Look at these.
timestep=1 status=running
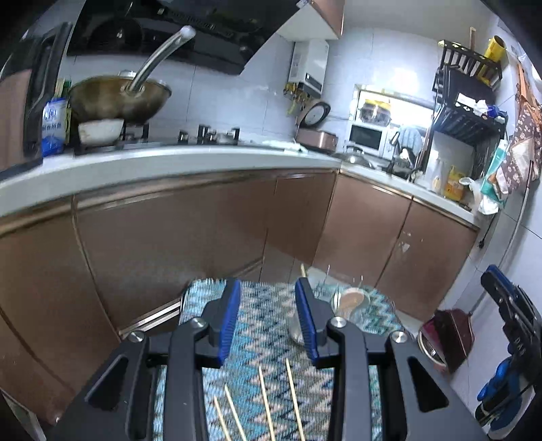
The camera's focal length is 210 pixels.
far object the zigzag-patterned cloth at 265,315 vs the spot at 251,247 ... The spot at 251,247.
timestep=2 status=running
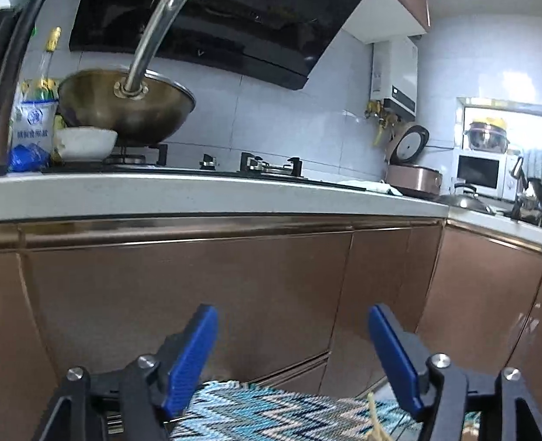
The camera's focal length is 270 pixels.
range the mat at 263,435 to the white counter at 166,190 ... 35.9 centimetres.
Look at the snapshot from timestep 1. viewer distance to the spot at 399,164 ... 124.6 centimetres.
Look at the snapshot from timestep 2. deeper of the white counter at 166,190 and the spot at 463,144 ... The spot at 463,144.
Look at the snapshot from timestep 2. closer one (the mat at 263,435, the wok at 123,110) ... The mat.
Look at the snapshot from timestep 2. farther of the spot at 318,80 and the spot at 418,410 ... The spot at 318,80.
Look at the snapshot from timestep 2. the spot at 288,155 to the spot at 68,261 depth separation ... 84.7 centimetres.
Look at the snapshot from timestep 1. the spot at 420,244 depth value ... 89.7 centimetres.
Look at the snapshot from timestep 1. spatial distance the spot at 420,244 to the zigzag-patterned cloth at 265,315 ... 93.8 centimetres.
